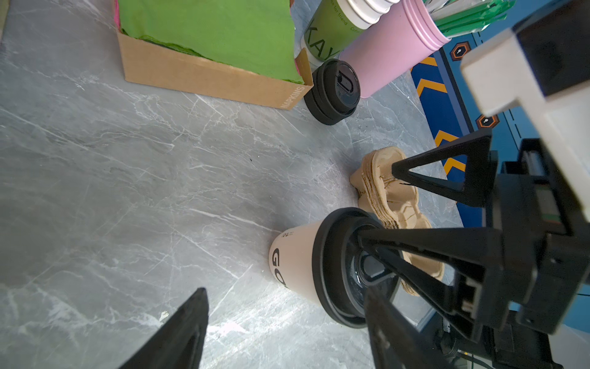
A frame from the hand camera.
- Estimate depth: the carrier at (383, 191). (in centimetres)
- about 30.0 centimetres
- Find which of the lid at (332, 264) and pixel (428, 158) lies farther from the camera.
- pixel (428, 158)
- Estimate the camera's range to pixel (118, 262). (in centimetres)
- about 17.7 centimetres
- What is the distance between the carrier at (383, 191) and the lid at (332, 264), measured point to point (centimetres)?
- about 18.4 centimetres
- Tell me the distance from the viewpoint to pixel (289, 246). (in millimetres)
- about 208 millimetres
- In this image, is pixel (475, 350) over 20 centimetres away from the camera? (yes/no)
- yes
